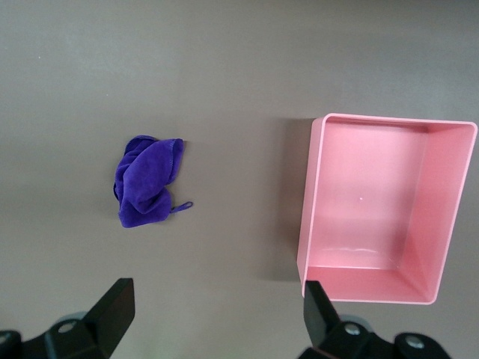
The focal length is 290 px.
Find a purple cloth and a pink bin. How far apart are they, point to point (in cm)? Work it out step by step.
Purple cloth: at (148, 166), depth ≈ 49.8 cm
Pink bin: at (386, 176), depth ≈ 55.5 cm
Difference in the image plane ≈ 43.9 cm
Depth difference = 55.5 - 49.8 = 5.7 cm
Total distance = √(difference in the image plane² + depth difference²) = √(43.9² + 5.7²) = 44.3 cm
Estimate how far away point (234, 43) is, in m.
0.502
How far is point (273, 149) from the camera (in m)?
0.544
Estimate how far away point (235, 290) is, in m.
0.611
